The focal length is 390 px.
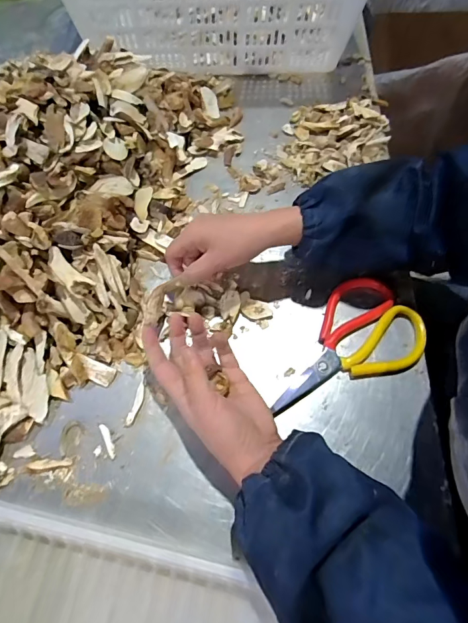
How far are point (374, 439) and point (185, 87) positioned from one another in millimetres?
538

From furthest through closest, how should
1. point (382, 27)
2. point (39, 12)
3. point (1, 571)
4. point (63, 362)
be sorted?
point (382, 27)
point (39, 12)
point (63, 362)
point (1, 571)

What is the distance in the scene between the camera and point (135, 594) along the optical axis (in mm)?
360

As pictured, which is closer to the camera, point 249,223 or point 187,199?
point 249,223

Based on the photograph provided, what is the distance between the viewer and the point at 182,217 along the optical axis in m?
0.513

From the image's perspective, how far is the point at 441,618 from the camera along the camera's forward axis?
0.308m

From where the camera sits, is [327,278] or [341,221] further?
[327,278]

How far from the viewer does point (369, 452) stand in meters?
0.410

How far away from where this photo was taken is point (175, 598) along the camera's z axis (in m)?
0.358

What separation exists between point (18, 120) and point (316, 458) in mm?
441

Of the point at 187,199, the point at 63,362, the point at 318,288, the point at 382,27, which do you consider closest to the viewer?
the point at 63,362

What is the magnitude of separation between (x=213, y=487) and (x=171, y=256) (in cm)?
22.1

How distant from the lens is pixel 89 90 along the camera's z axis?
441 millimetres

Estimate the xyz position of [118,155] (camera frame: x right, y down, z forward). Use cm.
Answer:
(-14.9, -20.5, 46.0)

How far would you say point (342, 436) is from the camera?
41.4 cm

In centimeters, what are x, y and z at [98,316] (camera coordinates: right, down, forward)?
(-15.4, -0.1, 44.2)

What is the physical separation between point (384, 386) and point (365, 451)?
6.6cm

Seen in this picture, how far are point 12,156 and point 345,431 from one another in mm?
458

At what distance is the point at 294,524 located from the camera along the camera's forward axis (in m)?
0.307

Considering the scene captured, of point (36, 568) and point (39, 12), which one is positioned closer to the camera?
point (36, 568)

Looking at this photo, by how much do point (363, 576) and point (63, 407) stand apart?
288 mm

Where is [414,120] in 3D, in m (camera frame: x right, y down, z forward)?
(0.412, -0.445, 0.843)

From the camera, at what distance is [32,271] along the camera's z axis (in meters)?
0.406
